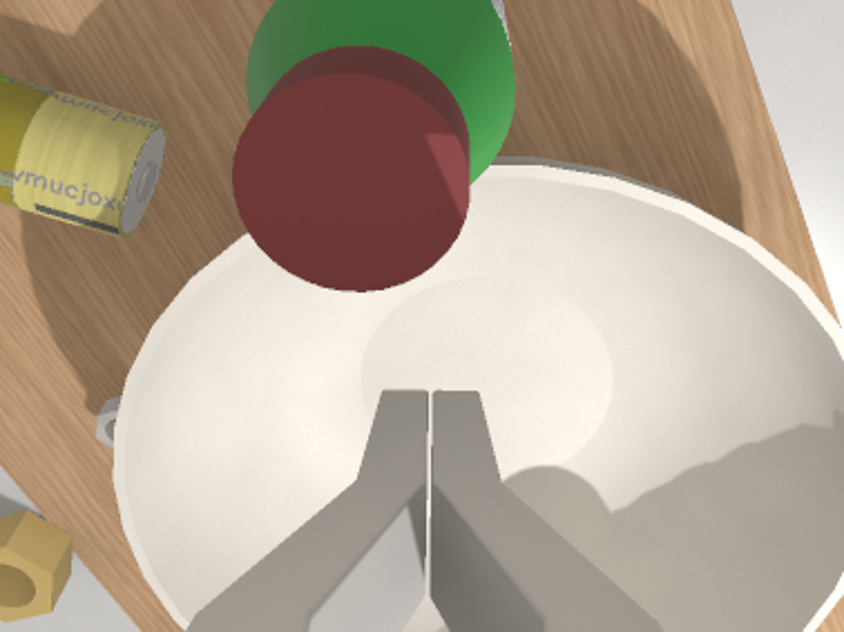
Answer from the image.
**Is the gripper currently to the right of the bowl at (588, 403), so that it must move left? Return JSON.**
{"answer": false}

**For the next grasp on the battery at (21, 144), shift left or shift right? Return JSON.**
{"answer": "left"}

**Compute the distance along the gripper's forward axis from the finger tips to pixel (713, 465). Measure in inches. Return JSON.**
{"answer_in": 3.9}

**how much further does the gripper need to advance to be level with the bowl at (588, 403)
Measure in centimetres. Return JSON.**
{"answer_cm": 11.3}

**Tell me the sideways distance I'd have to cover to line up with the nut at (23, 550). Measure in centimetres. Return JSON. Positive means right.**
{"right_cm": -14.0}

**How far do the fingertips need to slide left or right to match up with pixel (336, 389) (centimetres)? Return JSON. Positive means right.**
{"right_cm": -3.1}

